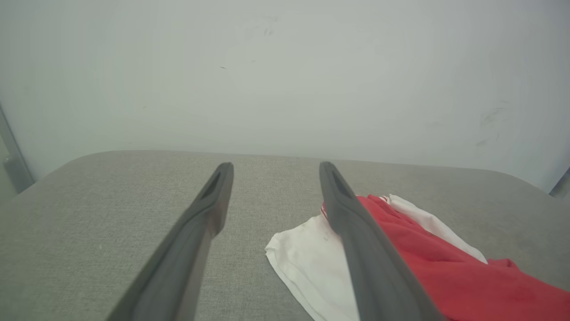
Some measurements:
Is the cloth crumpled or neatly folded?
Crumpled
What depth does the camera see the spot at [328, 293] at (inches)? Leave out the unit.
9
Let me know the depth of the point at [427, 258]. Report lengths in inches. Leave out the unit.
9
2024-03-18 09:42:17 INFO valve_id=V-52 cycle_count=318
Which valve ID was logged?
V-52
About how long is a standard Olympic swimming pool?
A standard Olympic swimming pool is 50 metres long.
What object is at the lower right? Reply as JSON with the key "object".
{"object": "red and white cloth"}
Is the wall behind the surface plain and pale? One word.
Yes
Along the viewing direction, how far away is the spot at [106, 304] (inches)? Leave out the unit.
7
